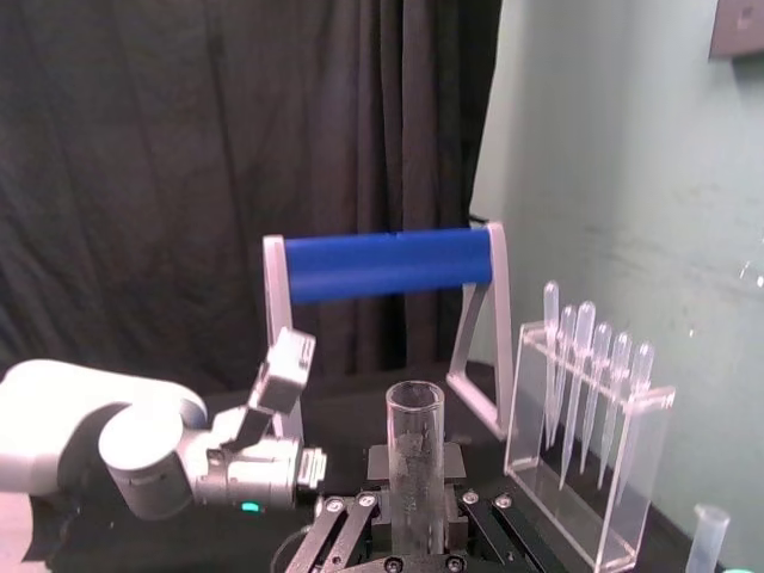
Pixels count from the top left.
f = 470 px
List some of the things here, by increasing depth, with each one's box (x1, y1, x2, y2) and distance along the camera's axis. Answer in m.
- clear plastic tube: [685, 505, 731, 573], 0.320 m
- clear plastic pipette: [617, 343, 654, 503], 0.374 m
- clear plastic pipette: [598, 332, 631, 488], 0.391 m
- clear acrylic rack: [505, 322, 676, 573], 0.413 m
- clear plastic pipette: [580, 322, 612, 473], 0.415 m
- clear plastic pipette: [560, 301, 596, 489], 0.432 m
- clear plastic pipette: [549, 306, 577, 445], 0.457 m
- clear plastic pipette: [543, 282, 560, 448], 0.468 m
- black curtain: [0, 0, 499, 393], 1.086 m

